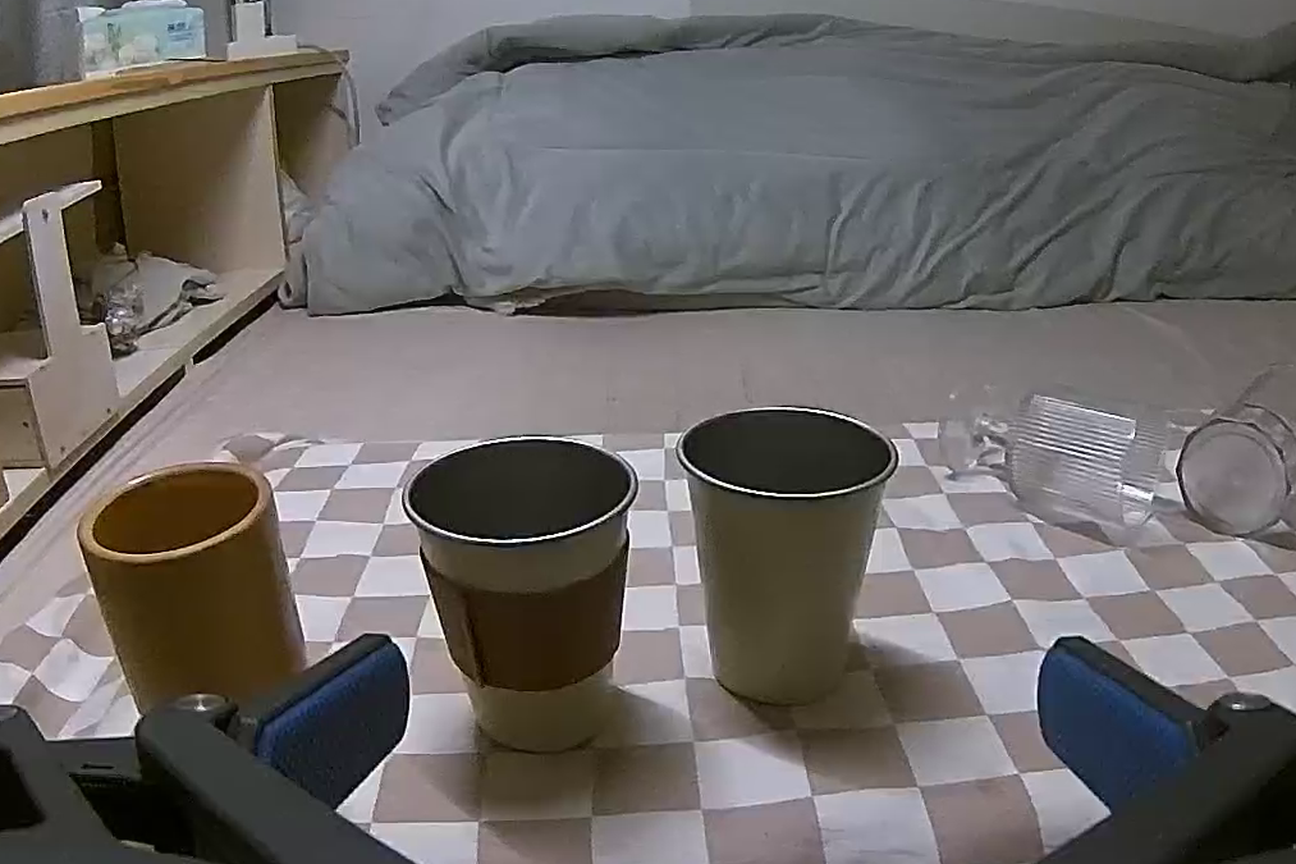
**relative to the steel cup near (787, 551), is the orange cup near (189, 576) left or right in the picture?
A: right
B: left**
B

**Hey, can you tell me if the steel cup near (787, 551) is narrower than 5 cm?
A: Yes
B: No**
B

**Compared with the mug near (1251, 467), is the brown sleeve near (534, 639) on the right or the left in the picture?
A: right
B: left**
B

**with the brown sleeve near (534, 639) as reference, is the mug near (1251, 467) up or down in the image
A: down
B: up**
B

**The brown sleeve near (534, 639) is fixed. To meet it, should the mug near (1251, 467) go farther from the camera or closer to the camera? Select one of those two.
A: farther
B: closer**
B

